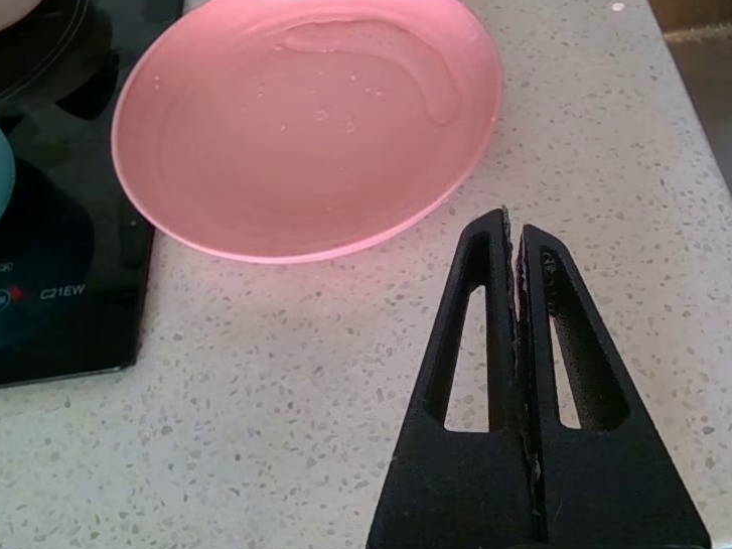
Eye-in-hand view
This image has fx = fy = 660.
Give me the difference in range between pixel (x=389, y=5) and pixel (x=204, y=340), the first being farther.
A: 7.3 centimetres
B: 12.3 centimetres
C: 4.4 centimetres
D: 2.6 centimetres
A
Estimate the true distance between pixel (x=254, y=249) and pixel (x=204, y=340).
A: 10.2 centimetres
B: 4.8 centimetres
B
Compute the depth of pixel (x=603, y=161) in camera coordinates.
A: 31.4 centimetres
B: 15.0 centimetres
A
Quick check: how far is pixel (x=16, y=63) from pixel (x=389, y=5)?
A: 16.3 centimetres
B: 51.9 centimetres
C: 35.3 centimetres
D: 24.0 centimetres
D
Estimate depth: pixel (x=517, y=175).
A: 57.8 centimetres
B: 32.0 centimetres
B
